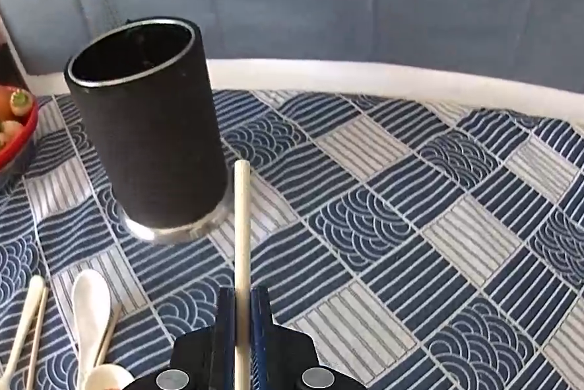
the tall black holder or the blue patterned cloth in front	tall black holder
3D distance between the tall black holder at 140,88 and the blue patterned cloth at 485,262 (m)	0.302
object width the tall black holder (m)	0.096
